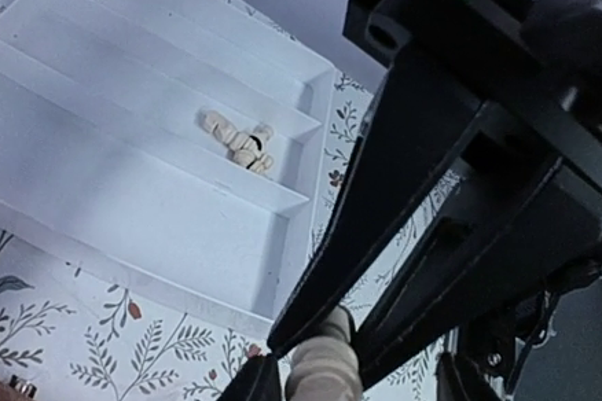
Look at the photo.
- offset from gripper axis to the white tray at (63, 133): Left 19.9 centimeters / down 2.9 centimeters.
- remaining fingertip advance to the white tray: 18.6 centimeters.
